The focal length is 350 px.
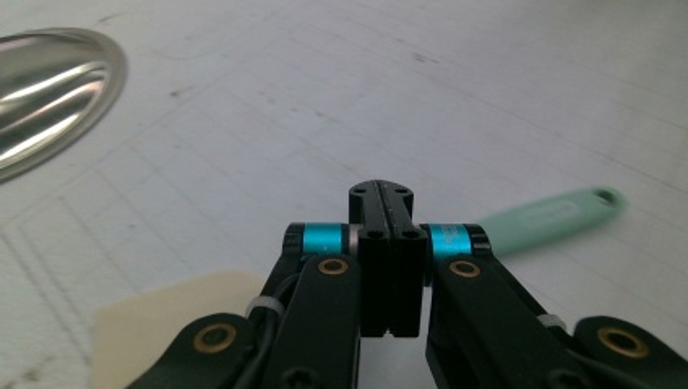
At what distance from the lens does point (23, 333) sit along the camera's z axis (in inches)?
5.24

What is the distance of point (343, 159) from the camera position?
0.17m

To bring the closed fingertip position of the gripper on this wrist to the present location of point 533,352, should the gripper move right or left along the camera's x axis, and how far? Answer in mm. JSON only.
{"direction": "right", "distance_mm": 16}

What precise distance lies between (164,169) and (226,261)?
6.5cm

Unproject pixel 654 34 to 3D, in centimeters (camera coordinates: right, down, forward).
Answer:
(18.6, -9.6, 21.0)

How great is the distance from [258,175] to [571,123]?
0.16m

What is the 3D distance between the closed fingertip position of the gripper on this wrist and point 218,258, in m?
0.07

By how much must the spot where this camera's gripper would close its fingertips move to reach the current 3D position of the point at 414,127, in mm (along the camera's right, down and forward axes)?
(26, -42, 66)

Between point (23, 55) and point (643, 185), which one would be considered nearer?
point (643, 185)

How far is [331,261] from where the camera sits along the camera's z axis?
0.07m

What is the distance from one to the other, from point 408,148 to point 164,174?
120mm

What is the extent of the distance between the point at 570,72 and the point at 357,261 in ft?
0.64

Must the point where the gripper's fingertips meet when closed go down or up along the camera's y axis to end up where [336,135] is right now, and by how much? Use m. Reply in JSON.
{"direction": "up", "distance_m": 0.038}

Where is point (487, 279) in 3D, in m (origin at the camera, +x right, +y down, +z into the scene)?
(0.027, 0.016, 0.065)

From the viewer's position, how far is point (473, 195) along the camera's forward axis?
0.15m

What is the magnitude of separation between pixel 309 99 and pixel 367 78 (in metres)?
0.04

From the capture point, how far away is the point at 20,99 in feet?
0.66

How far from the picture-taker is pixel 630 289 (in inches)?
5.06

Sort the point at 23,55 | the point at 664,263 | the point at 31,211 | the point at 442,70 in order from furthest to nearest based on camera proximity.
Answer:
the point at 23,55 > the point at 442,70 > the point at 31,211 > the point at 664,263

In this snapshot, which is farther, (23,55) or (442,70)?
(23,55)

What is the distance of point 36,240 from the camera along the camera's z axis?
0.16 m

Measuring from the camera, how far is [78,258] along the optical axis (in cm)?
14.9

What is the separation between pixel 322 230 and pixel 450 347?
3.6cm

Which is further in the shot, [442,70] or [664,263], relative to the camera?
[442,70]

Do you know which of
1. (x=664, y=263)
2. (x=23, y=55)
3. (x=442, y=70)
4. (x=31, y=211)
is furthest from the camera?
(x=23, y=55)

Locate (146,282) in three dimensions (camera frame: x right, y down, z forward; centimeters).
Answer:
(-8.0, 3.6, 14.2)

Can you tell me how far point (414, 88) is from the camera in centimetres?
19.6
